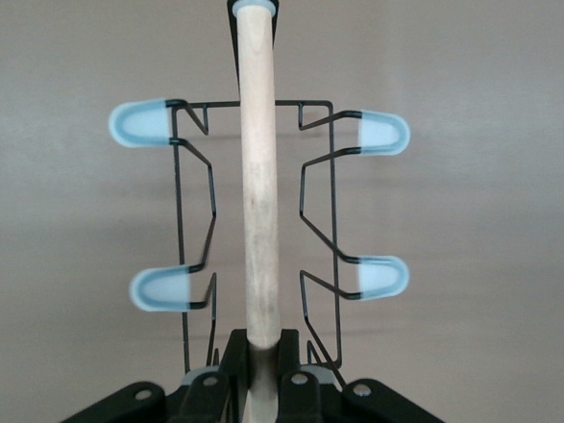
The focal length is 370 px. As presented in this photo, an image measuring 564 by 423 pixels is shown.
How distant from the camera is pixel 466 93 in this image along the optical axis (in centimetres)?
42.5

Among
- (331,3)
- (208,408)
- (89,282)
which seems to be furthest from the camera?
(89,282)

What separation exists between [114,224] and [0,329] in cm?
19.6

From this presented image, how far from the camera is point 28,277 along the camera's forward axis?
0.455 metres

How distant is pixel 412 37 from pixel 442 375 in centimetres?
40.8

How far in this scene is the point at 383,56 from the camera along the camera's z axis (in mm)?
422

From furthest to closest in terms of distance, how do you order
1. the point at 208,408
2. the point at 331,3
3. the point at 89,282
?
the point at 89,282
the point at 331,3
the point at 208,408

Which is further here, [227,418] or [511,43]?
[511,43]

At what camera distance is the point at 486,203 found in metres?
0.437

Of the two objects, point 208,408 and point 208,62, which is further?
point 208,62

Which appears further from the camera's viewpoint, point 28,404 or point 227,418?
point 28,404

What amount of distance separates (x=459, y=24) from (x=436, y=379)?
1.396 ft

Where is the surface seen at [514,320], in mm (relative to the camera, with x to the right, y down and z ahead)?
(287, 134, 451)

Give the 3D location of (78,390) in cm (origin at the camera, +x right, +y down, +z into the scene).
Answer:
(-25.5, 22.5, 46.8)

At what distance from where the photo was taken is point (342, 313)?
453mm

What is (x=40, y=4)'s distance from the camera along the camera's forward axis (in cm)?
42.3

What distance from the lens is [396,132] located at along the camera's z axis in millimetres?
171

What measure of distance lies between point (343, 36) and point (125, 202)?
319mm

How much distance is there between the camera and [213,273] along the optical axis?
448mm

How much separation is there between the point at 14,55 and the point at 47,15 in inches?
2.33

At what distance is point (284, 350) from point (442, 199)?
1.175 feet

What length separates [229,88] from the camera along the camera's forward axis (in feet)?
1.407

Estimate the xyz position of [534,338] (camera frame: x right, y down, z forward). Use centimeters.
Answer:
(31.3, 15.8, 45.3)
